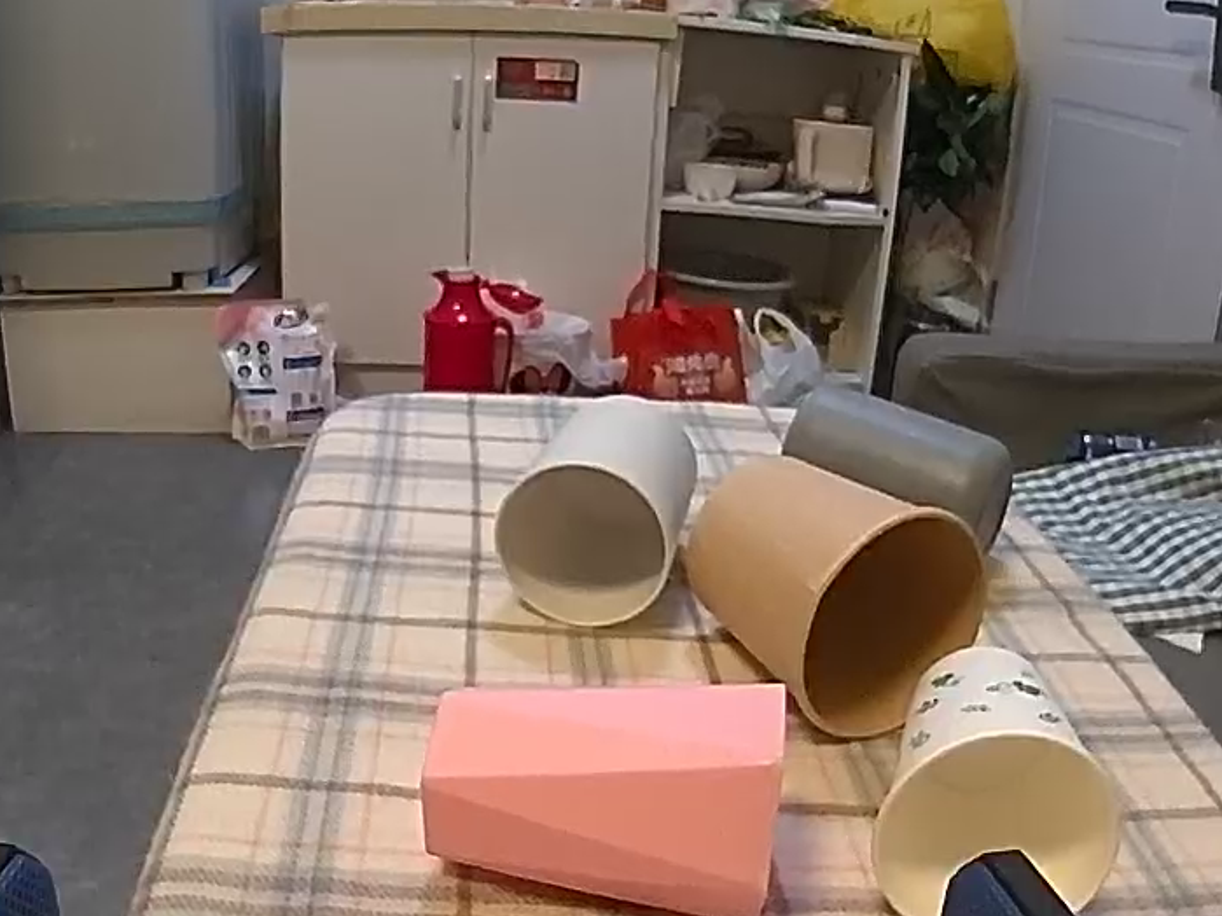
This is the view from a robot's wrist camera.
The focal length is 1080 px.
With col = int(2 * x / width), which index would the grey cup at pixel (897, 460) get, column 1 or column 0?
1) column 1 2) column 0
1)
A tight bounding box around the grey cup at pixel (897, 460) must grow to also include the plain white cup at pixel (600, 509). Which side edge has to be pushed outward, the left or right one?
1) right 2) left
2)
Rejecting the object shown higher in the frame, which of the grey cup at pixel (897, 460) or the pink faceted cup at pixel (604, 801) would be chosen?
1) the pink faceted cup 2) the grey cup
1)
